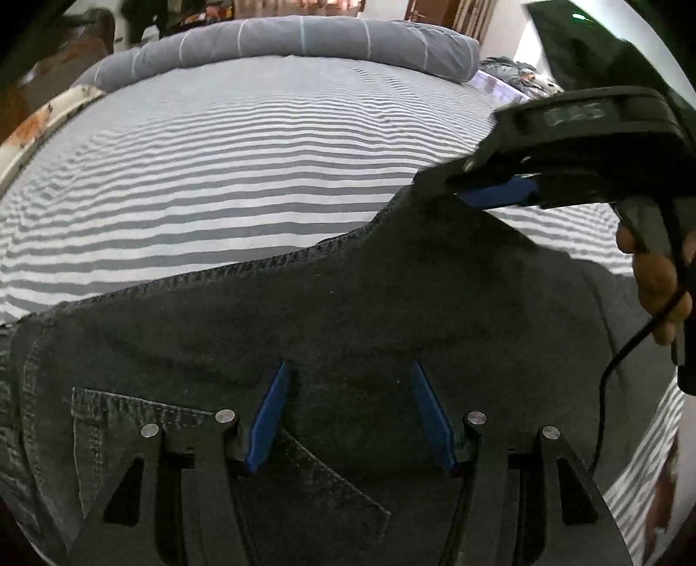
**Compute the depth of the surface at (522, 341) in camera coordinates. Give it in centimetres. Just the number.**
14.5

**The surface at (206, 375) and the surface at (431, 206): which one is nearer to the camera?**
surface at (206, 375)

**Range to the surface at (251, 76), in centimetres? Just the number.**
35.6

**Find the distance between the surface at (469, 271) and the camera. Give it in centimetres. Just the number.**
15.8

**please estimate depth for the surface at (225, 311)
Give it in centimetres. Just the number.**
12.4

